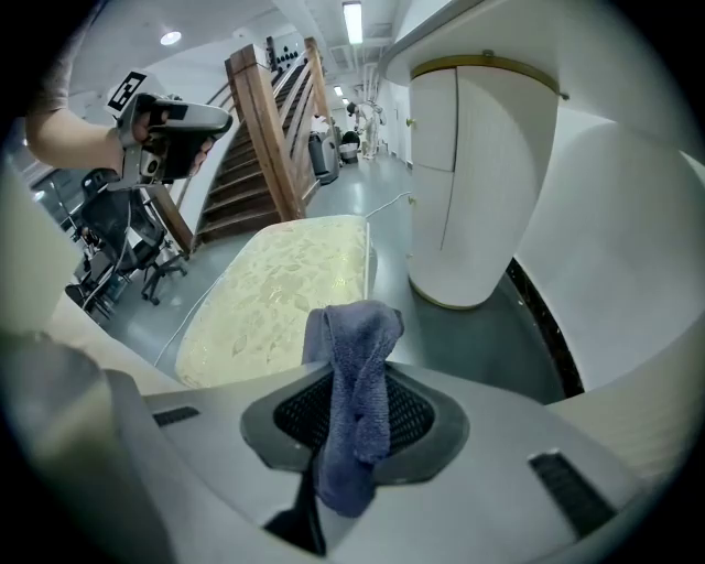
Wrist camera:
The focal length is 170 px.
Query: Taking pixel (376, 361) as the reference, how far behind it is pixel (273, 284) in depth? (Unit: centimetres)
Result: 11 cm
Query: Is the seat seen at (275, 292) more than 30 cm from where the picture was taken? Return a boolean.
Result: false
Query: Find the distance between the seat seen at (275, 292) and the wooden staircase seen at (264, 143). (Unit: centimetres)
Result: 113 cm
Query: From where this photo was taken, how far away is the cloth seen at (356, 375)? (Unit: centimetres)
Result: 9 cm
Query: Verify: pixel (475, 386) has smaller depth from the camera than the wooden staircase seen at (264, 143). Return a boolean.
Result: true
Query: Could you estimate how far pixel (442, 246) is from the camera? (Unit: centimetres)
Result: 45 cm
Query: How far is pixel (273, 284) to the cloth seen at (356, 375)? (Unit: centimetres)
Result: 16 cm
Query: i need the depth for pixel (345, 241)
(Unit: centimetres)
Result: 25 cm
